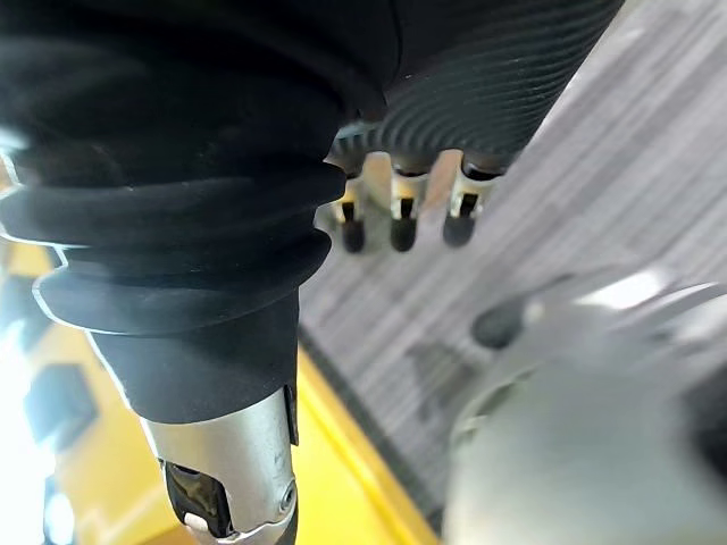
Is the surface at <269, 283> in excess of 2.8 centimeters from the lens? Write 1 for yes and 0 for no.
1
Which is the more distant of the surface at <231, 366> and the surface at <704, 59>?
In terms of distance to the camera, between the surface at <231, 366> and the surface at <704, 59> the larger belongs to the surface at <704, 59>.
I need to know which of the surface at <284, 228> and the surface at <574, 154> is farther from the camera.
Of the surface at <284, 228> and the surface at <574, 154>, the camera is farther from the surface at <574, 154>.
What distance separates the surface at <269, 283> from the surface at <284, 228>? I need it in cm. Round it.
Going straight from the surface at <269, 283> to the surface at <284, 228> covers 1 centimeter.
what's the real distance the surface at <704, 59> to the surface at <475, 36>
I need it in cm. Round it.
Straight-line distance, the surface at <704, 59> to the surface at <475, 36>: 72 centimeters.
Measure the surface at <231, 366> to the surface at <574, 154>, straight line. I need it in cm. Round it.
The vector from the surface at <231, 366> to the surface at <574, 154> has a length of 65 centimeters.
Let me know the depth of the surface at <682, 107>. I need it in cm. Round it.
The surface at <682, 107> is at a depth of 50 centimeters.
